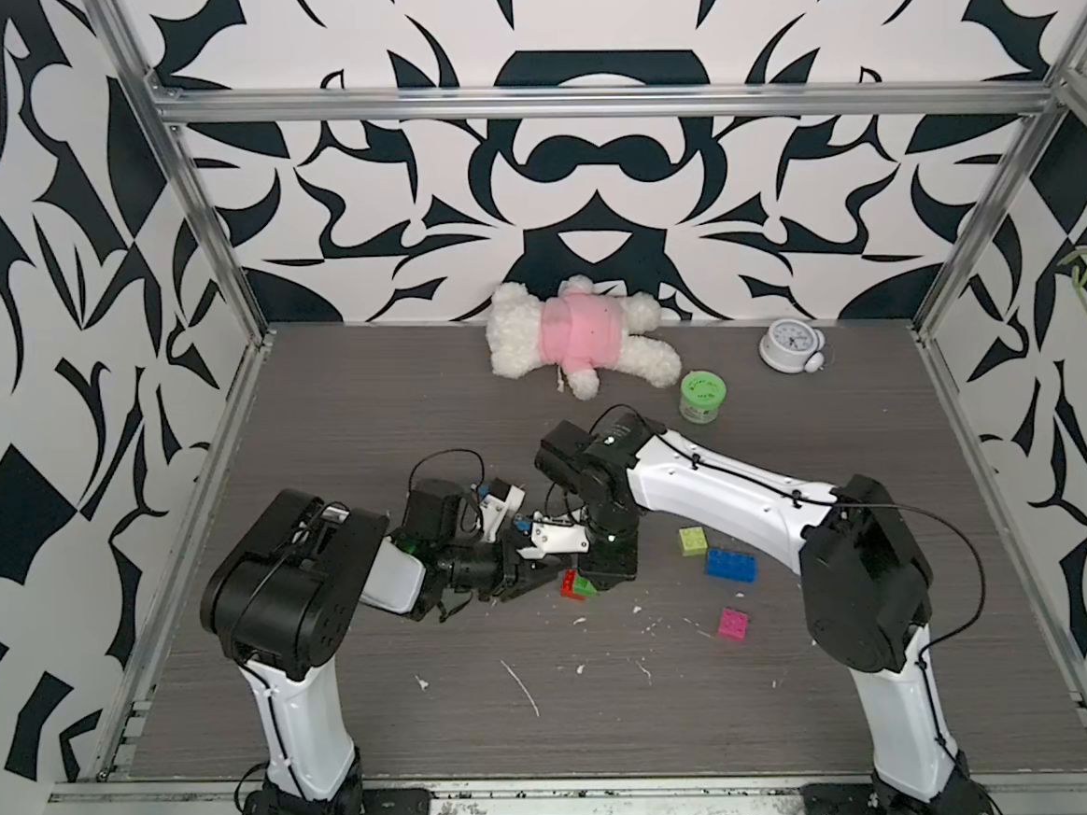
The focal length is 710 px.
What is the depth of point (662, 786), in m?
0.784
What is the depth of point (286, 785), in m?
0.635
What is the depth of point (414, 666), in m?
0.868
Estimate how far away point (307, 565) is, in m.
0.581
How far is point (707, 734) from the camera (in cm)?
82.0
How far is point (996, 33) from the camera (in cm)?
90.3
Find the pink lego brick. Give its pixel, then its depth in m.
(733, 625), 0.879 m
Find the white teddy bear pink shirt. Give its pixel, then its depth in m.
(587, 333), 1.097 m
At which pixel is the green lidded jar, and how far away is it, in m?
(701, 392), 1.082 m
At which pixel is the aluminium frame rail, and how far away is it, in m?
(624, 94), 0.948 m
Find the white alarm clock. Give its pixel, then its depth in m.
(790, 344), 1.161 m
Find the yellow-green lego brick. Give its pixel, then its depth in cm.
(692, 544), 95.6 cm
